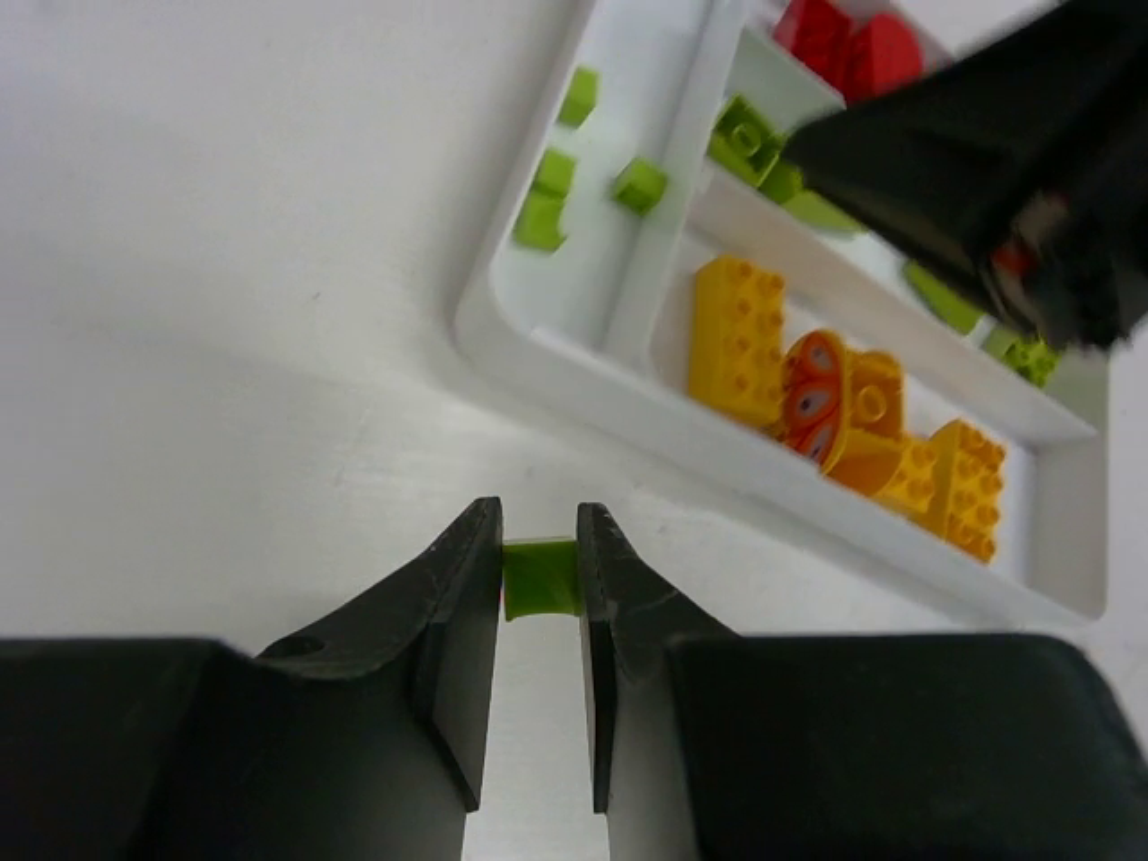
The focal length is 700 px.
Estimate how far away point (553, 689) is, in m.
0.237
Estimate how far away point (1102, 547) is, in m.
0.332
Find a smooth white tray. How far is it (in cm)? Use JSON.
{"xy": [580, 327], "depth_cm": 26.9}
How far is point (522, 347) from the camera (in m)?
0.219
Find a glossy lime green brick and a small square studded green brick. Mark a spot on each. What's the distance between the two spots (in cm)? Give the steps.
Glossy lime green brick: pixel (639, 187), depth: about 27.6 cm
Small square studded green brick: pixel (535, 228), depth: about 25.8 cm
Offset across the image: about 4.6 cm
Depth offset = 27.6 - 25.8 = 1.8 cm
Straight-line distance = sqrt(offset across the image^2 + depth offset^2) = sqrt(4.6^2 + 1.8^2) = 4.9 cm
